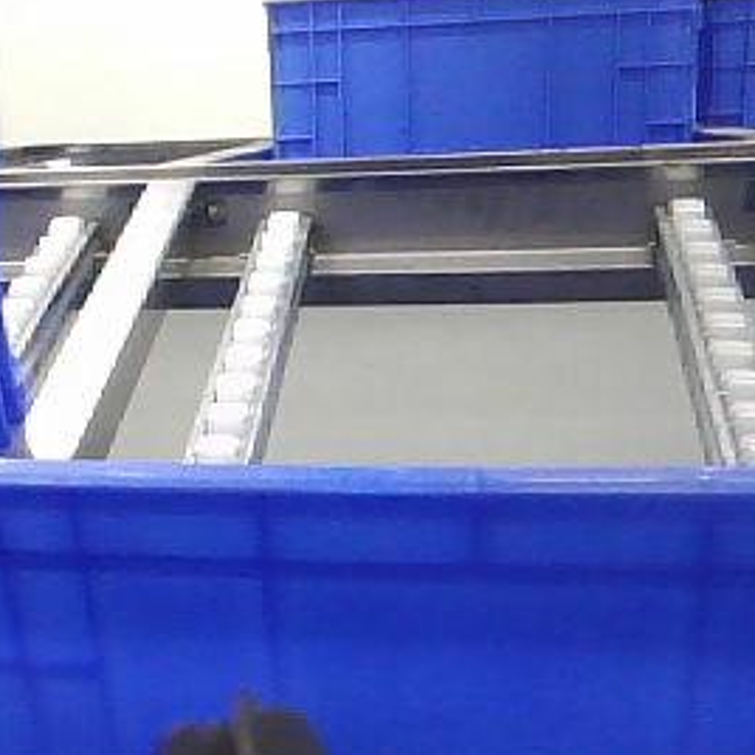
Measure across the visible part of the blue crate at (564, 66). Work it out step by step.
True size ≈ 40.1 cm
Edge pixels: (274, 77), (696, 59)
Size in pixels = √((696 − 274)² + (77 − 59)²) = 422 px
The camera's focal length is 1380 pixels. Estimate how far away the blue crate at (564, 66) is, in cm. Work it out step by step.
Depth = focal length × true size / size in pixels = 1380 × 40.1 / 422 = 131.1 cm
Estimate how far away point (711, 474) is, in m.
0.420
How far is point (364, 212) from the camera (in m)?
1.056
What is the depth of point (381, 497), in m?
0.433
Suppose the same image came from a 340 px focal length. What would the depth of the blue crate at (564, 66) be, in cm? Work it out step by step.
Depth = focal length × true size / size in pixels = 340 × 40.1 / 422 = 32.3 cm
